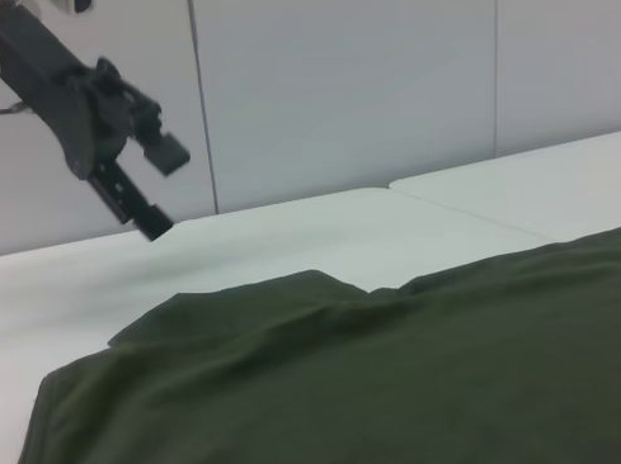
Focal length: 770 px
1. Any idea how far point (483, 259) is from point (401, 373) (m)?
0.218 m.
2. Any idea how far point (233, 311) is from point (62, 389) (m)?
0.147 m.
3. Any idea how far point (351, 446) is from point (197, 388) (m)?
0.108 m.
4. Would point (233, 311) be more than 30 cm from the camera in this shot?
Yes.
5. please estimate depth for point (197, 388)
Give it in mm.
435 mm.
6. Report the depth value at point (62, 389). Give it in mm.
438 mm.
